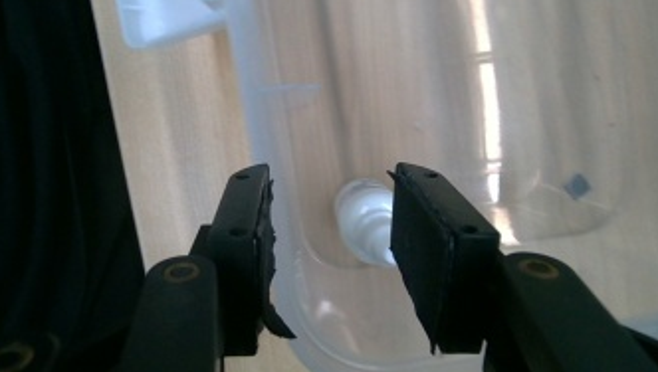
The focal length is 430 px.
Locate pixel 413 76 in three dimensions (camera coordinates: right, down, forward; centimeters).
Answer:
(4.3, -5.7, 22.3)

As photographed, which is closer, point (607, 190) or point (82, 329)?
point (607, 190)

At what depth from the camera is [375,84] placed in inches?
8.75

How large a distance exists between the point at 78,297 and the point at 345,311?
0.589 feet

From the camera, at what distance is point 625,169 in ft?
0.780

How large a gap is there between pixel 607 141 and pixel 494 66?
0.072 m

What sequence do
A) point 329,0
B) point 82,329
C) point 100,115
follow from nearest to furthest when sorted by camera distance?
point 329,0 → point 100,115 → point 82,329

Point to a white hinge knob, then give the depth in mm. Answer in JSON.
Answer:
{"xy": [363, 218], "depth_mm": 229}

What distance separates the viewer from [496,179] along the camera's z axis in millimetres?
234

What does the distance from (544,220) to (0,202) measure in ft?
0.953

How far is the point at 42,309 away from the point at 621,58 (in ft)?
1.192

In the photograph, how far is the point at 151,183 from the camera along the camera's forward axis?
22.4 centimetres

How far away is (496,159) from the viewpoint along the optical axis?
0.762 ft

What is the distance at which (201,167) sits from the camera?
0.224 metres

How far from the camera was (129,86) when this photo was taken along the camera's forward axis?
0.706 feet

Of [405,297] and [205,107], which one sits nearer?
[205,107]

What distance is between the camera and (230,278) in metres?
0.075

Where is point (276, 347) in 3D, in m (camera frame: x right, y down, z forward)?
(-0.030, 0.090, 0.243)
